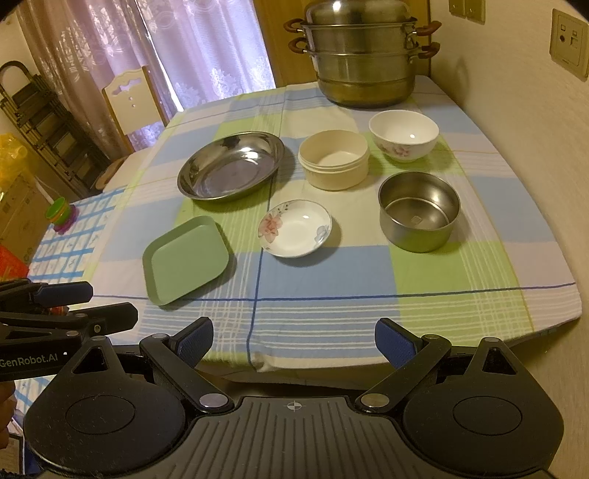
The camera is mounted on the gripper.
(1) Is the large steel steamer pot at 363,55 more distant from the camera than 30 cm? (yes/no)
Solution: Yes
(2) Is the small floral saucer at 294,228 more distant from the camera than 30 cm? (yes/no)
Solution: Yes
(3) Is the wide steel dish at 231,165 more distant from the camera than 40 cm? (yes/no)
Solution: Yes
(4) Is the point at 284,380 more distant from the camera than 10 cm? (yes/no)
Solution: Yes
